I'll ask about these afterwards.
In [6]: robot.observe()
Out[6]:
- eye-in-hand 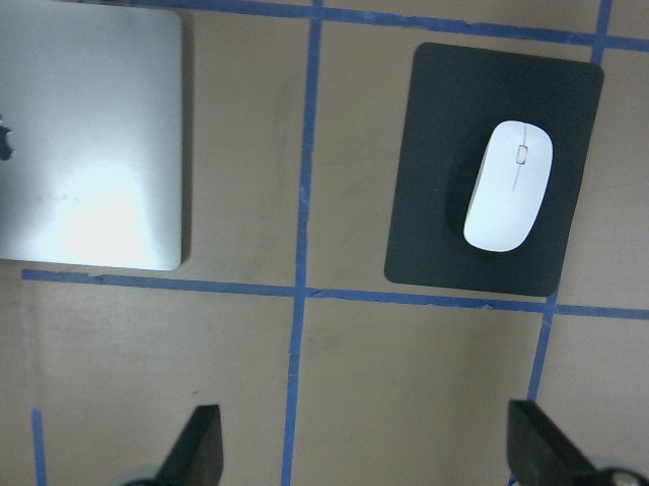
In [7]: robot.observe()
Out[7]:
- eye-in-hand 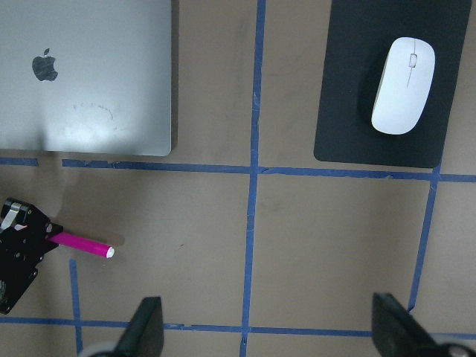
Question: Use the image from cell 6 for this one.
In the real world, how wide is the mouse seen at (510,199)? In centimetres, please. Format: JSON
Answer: {"result_cm": 6.1}

